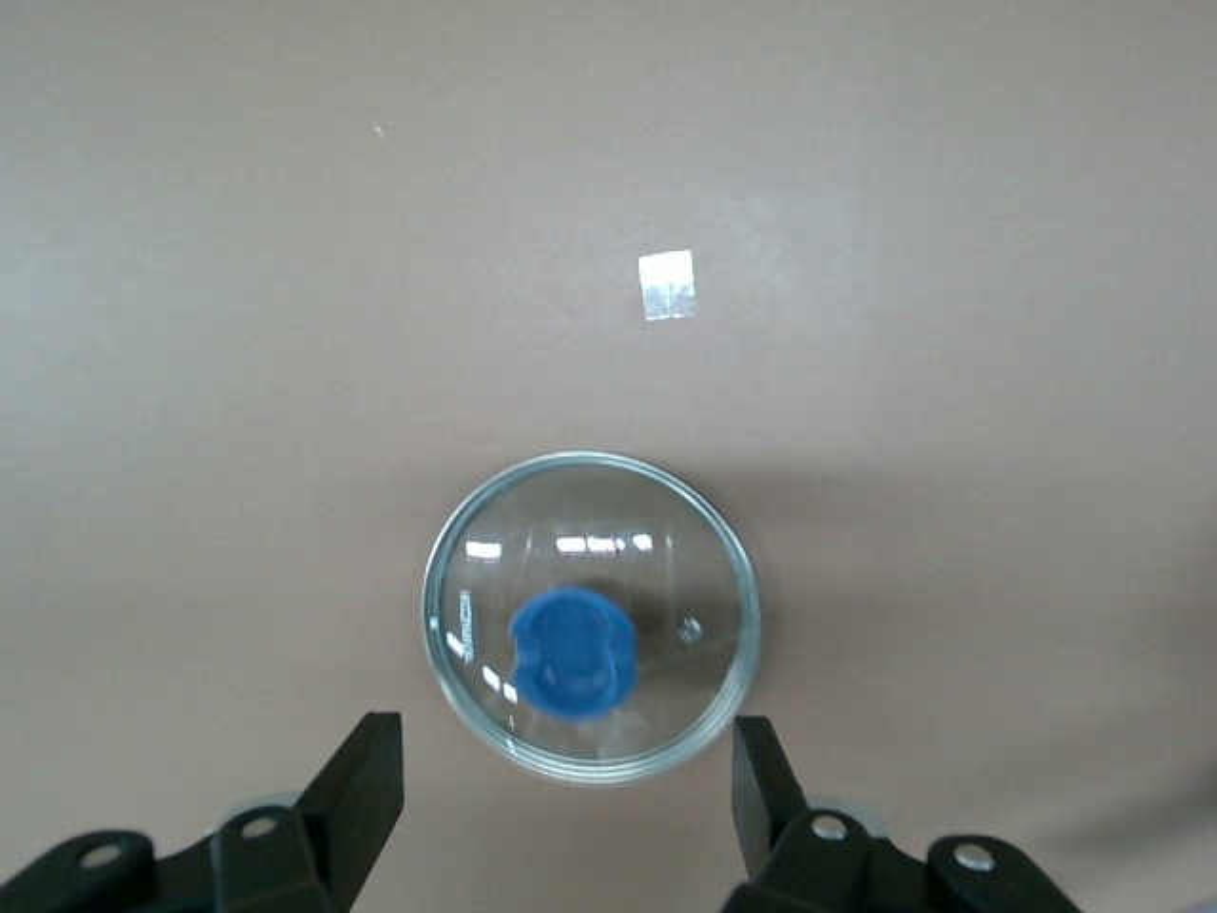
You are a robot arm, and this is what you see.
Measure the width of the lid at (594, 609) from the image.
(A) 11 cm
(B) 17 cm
B

